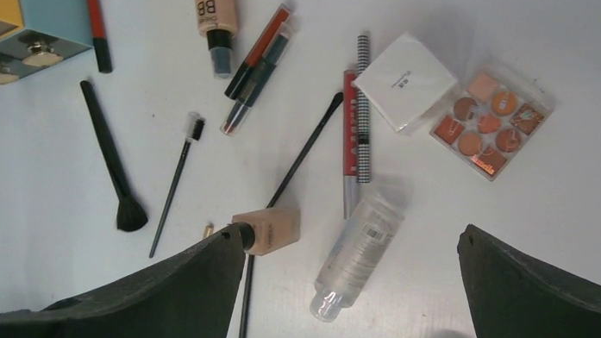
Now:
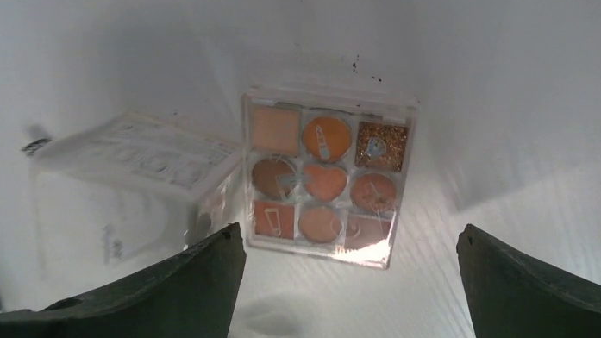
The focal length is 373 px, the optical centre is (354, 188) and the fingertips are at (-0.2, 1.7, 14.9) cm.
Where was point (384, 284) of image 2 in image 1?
[486, 190]
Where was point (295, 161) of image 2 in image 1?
[481, 105]
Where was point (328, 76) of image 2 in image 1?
[522, 77]
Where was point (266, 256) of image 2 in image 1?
[433, 145]
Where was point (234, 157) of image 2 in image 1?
[455, 85]
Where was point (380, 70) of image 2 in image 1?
[546, 88]
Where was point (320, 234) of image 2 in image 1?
[466, 150]
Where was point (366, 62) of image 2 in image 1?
[542, 82]
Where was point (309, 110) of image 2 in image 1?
[505, 87]
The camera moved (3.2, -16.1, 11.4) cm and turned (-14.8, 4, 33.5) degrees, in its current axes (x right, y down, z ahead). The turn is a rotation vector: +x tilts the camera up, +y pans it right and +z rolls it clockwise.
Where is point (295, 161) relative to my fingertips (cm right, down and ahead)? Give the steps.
Same point in image 1: (481, 105)
Lens distortion: small
With the camera's turn undone = (481, 105) rotated by (14.8, -4, -33.5) degrees = (365, -55)
Shift in y = -55 − 161 = -216 px
Pixels from centre = -55 − 188 = -243 px
Depth = (focal length × move down − pixels from centre × move ahead) ÷ shift = (373 × (-16.1) − (-243) × 11.4) ÷ (-216) = (-6005.3 − (-2770.2)) ÷ (-216) = -3235.1 ÷ (-216) = 15.0 cm
Right of the camera = (x − centre x) × depth ÷ focal length = (295 − 354) × 15.0 ÷ 373 = -2.4 cm
Down from the camera = (y − centre y) × depth ÷ focal length = (161 − 188) × 15.0 ÷ 373 = -1.1 cm
Offset = (right, down, depth) − fingertips = (-2.4, -1.1, 15.0) − (-0.2, 1.7, 14.9) = (-2.2, -2.8, 0.1) cm
Between the fingers? no
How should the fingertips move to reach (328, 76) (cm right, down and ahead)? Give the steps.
Same point in image 1: (522, 77)
Lens distortion: small
With the camera's turn undone = (522, 77) rotated by (14.8, -4, -33.5) degrees = (387, -111)
Shift in y = -111 − 76 = -187 px
Pixels from centre = -111 − 188 = -299 px
Depth = (focal length × move down − pixels from centre × move ahead) ÷ shift = (373 × (-16.1) − (-299) × 11.4) ÷ (-187) = (-6005.3 − (-3408.6)) ÷ (-187) = -2596.7 ÷ (-187) = 13.9 cm
Right of the camera = (x − centre x) × depth ÷ focal length = (328 − 354) × 13.9 ÷ 373 = -1.0 cm
Down from the camera = (y − centre y) × depth ÷ focal length = (76 − 188) × 13.9 ÷ 373 = -4.2 cm
Offset = (right, down, depth) − fingertips = (-1.0, -4.2, 13.9) − (-0.2, 1.7, 14.9) = (-0.8, -5.9, -1.0) cm
Between the fingers? no
